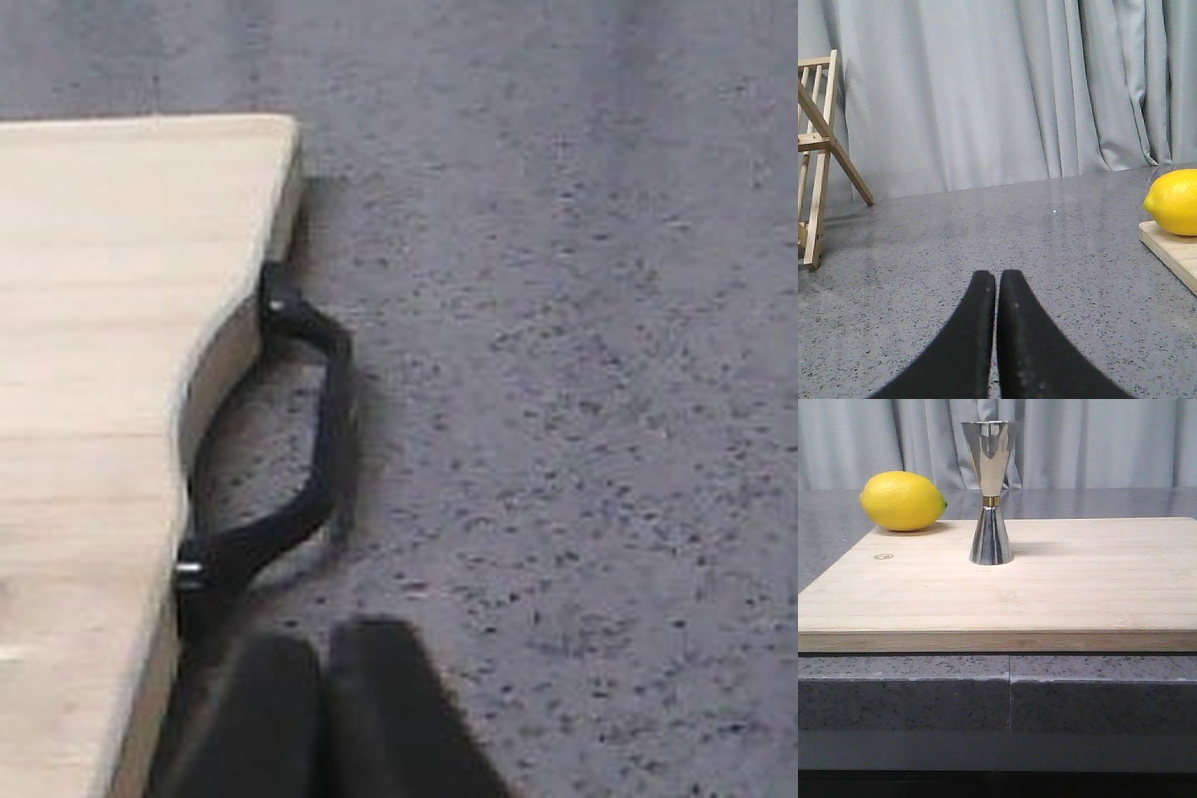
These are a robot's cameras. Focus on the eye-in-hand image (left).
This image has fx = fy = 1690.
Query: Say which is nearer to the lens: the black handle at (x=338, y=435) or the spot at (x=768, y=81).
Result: The black handle at (x=338, y=435), it seems.
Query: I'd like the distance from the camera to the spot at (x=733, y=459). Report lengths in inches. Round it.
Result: Looks like 12in.
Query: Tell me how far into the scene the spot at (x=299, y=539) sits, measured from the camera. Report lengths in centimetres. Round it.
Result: It's about 28cm away.
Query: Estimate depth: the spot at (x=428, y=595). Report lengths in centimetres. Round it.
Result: Estimated at 28cm.
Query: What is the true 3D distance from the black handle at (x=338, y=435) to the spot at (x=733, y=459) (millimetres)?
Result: Around 71mm.
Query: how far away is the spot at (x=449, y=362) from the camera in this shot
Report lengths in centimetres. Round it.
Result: 34cm or so.
